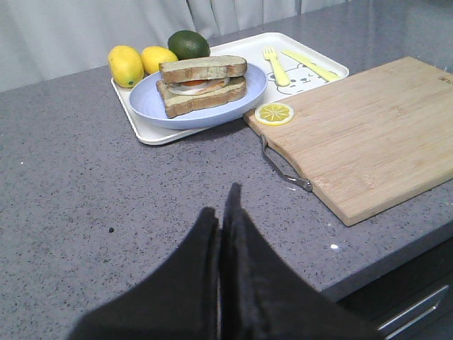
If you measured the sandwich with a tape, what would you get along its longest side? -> ~142 mm.
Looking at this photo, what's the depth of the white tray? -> ~745 mm.
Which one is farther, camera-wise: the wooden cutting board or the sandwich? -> The sandwich.
